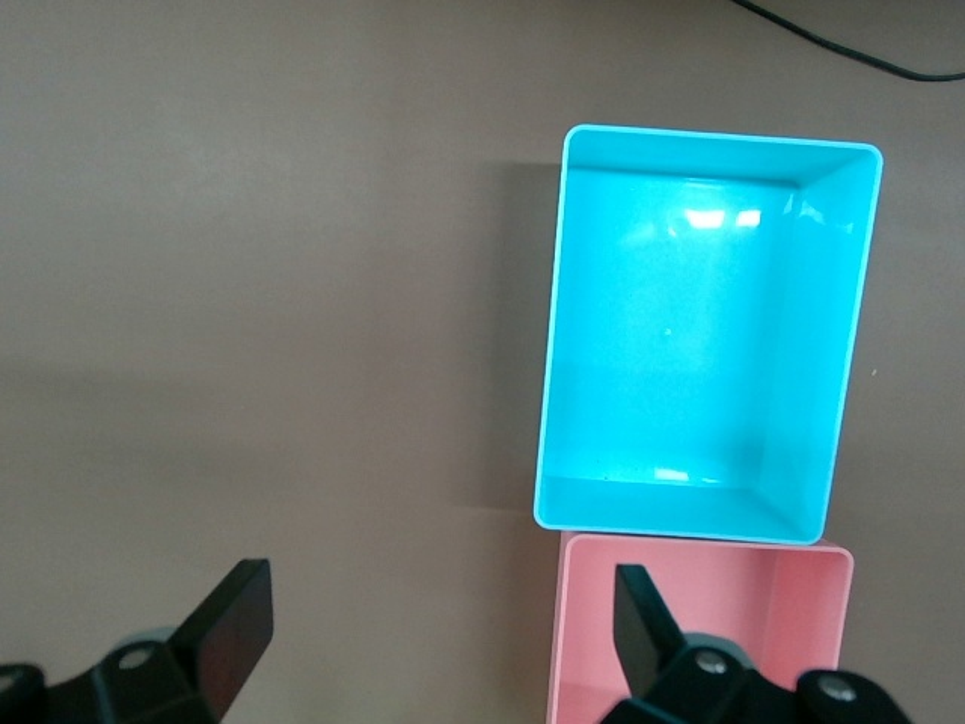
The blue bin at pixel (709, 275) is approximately 252 mm in width.
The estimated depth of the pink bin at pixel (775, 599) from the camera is 588 mm.
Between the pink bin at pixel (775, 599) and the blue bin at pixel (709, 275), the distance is 336 mm.
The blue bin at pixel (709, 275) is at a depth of 552 mm.
